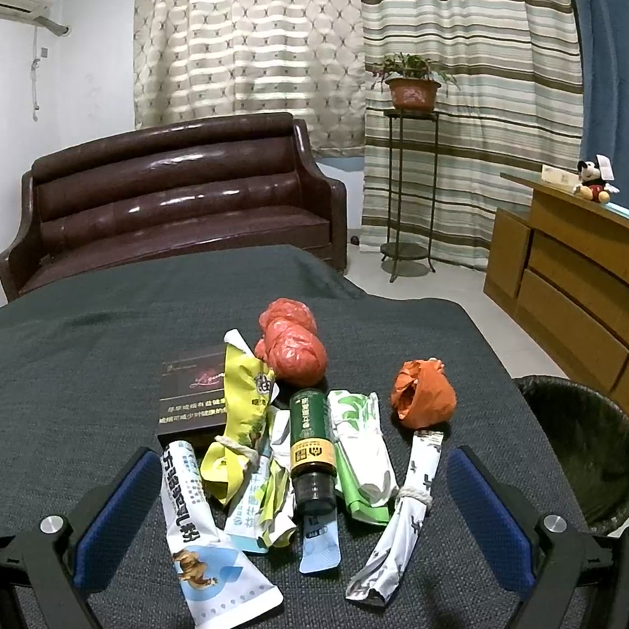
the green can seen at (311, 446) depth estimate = 152 millimeters
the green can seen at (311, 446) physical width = 19 millimeters
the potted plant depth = 1239 millimeters
